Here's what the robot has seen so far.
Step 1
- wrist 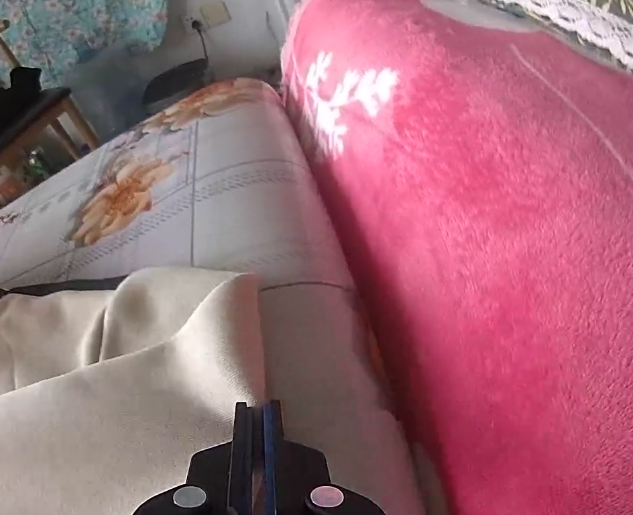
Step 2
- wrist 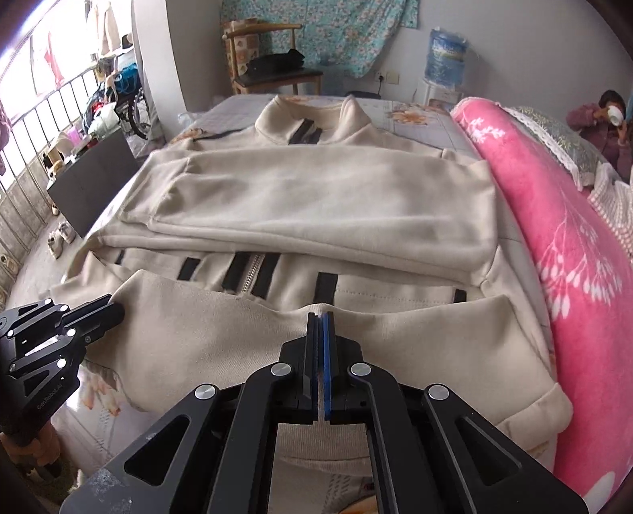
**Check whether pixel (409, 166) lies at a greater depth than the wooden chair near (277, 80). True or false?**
False.

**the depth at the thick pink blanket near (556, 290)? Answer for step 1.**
Roughly 11.2 cm.

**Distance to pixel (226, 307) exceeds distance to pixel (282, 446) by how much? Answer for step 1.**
Estimated 4.2 cm.

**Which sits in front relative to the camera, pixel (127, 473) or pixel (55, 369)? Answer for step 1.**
Pixel (127, 473), it seems.

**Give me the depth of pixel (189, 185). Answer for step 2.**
The camera is 23.3 cm from pixel (189, 185).

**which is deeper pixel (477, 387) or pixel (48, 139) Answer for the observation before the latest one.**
Pixel (48, 139) is deeper.

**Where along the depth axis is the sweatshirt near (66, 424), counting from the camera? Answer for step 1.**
Approximately 11.5 cm.

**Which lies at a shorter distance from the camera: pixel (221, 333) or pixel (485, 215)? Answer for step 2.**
It's pixel (221, 333).

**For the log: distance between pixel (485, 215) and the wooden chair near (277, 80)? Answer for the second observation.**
They're about 107.2 cm apart.

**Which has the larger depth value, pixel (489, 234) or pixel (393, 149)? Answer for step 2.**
The more distant is pixel (393, 149).

